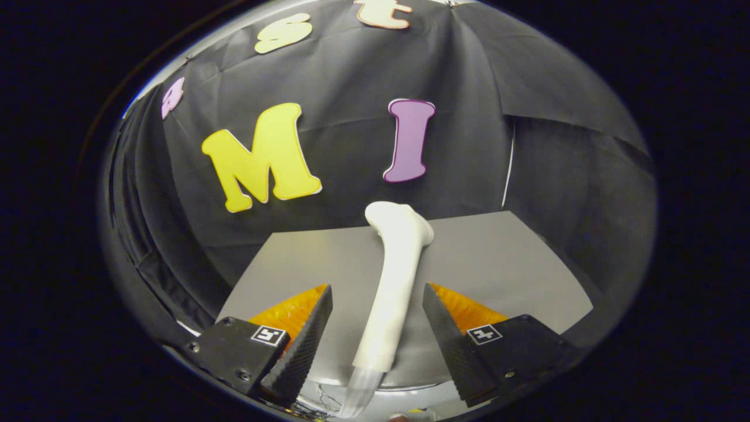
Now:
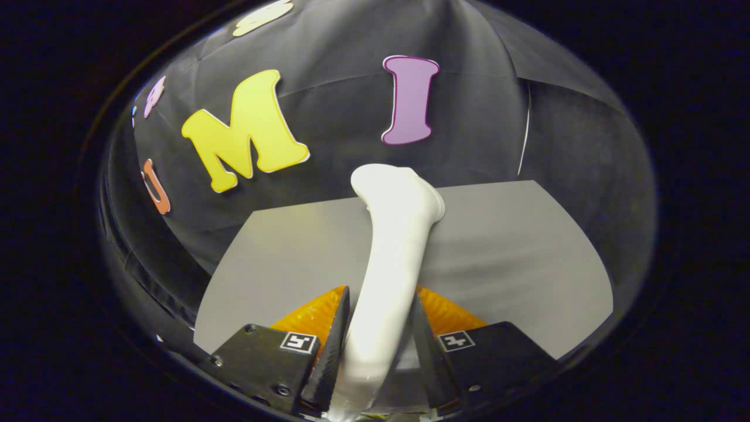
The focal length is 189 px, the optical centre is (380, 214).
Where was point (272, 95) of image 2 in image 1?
[293, 130]
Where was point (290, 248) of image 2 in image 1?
[315, 262]
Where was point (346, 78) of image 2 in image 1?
[357, 120]
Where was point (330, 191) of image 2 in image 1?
[337, 220]
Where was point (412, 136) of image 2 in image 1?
[409, 174]
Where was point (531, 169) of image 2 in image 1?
[513, 200]
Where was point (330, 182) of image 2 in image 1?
[338, 212]
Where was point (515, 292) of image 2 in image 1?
[488, 289]
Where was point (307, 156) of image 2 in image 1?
[319, 188]
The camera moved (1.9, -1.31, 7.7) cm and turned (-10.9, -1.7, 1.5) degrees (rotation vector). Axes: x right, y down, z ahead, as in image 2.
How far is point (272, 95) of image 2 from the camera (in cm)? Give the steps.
In image 1: (293, 130)
Lens distortion: too large to triangulate
Depth ~ 29.8 cm
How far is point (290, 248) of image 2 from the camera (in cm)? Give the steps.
In image 1: (315, 262)
Lens distortion: too large to triangulate
Depth ~ 21.1 cm
